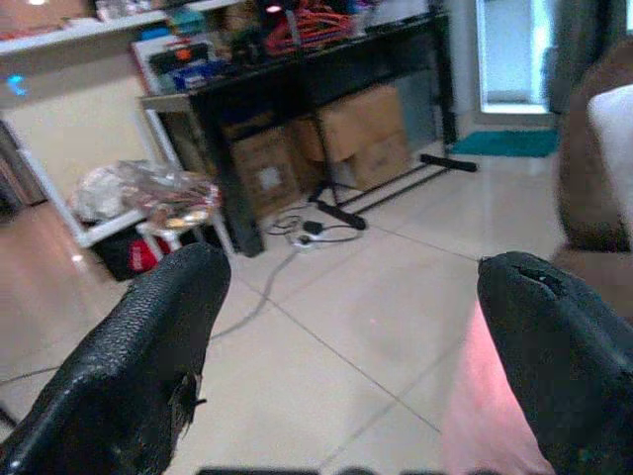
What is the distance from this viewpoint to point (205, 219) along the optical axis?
4.904 feet

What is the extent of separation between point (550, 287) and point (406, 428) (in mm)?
906

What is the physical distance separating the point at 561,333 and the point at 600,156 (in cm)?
63.6

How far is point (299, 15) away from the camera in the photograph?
4.741ft

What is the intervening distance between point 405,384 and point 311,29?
4.054 feet

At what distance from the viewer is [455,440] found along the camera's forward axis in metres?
0.64

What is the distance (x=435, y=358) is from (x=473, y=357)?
1.415 feet

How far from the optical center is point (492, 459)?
1.769 feet

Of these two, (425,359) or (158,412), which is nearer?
(158,412)

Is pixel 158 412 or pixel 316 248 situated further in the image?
pixel 316 248

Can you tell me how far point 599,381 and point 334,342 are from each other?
3.623 ft

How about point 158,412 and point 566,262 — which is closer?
point 158,412

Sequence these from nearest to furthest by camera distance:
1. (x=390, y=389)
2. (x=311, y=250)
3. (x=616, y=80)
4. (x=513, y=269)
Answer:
1. (x=513, y=269)
2. (x=616, y=80)
3. (x=390, y=389)
4. (x=311, y=250)

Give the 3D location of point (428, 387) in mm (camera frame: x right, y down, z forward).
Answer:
(249, 354, 940)

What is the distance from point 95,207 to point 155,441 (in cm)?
186.0

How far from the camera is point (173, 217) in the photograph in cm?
147.5

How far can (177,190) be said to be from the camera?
56.85 inches

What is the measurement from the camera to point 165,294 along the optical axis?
0.233ft

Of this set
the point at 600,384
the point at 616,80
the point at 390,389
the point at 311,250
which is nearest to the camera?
the point at 600,384

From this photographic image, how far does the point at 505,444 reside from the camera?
505mm

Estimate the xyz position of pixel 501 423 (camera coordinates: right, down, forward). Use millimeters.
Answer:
(227, 237, 509)

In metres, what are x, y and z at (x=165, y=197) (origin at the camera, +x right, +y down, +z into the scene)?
(-0.561, -0.137, 1.444)

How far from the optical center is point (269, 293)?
1.41 m
